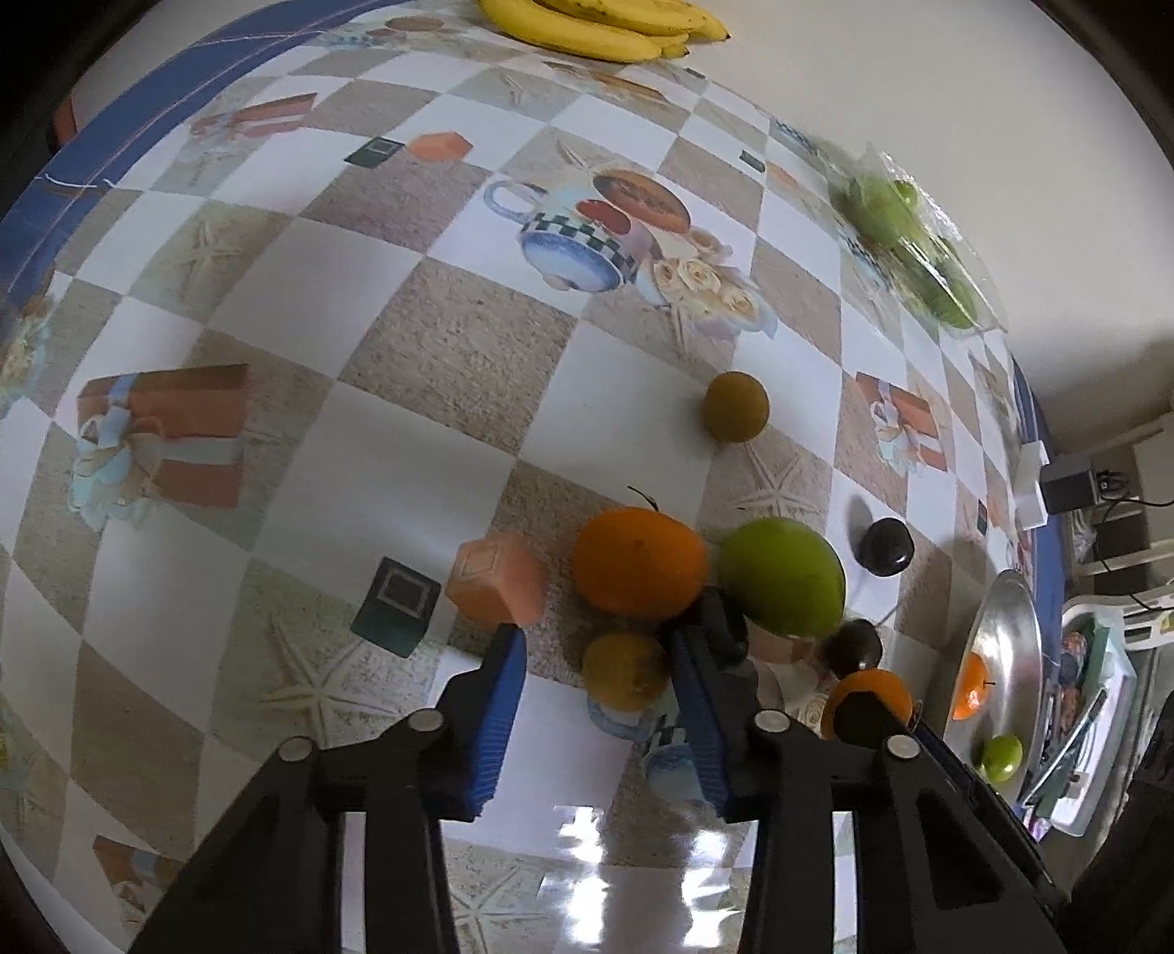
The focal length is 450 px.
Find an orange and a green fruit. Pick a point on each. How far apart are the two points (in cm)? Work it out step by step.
Orange: at (637, 564), depth ~ 11.7 cm
Green fruit: at (784, 574), depth ~ 12.1 cm
Gap across the image ~ 4.4 cm
Depth gap = 12.1 - 11.7 = 0.4 cm
Straight-line distance = sqrt(gap across the image**2 + depth gap**2) = sqrt(4.4**2 + 0.4**2) = 4.4 cm
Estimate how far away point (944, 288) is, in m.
0.256
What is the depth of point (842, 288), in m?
0.231
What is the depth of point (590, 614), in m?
0.141
